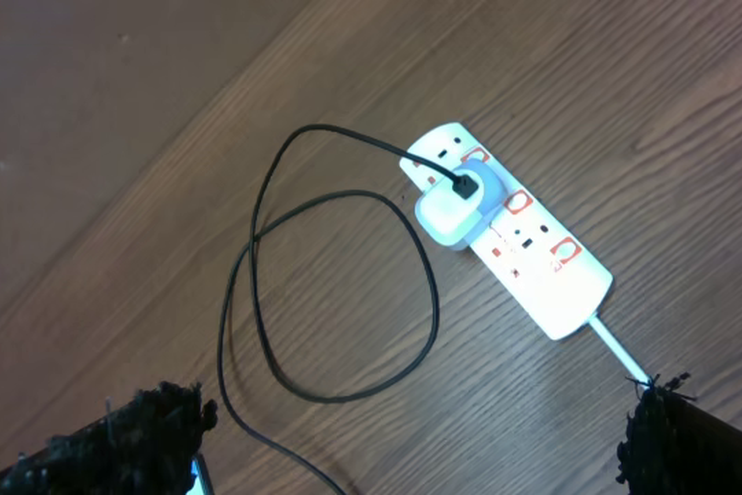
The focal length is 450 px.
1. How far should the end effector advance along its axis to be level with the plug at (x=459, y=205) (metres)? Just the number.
0.248
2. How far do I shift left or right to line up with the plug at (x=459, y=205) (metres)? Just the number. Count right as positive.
+0.028
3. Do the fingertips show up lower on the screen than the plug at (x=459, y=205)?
yes
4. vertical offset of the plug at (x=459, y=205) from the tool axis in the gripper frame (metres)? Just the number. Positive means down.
+0.042
